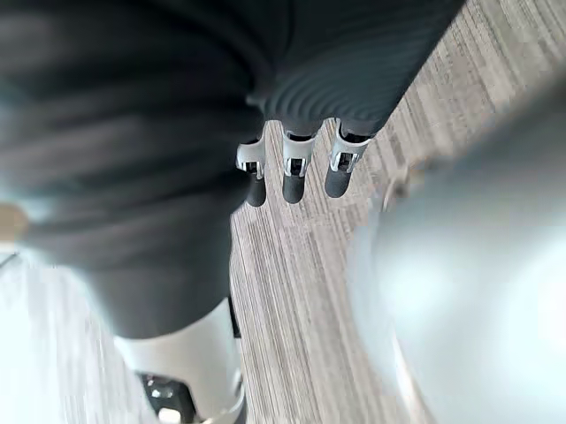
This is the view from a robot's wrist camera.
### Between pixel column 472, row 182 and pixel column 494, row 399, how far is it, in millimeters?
93 mm.

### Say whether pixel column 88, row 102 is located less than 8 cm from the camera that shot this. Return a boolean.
True

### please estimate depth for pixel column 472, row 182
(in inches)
5.0 in.

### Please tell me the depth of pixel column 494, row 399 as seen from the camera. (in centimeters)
10.4 cm.

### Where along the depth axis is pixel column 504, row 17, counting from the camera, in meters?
0.486 m.

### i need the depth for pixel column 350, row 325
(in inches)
24.8 in.

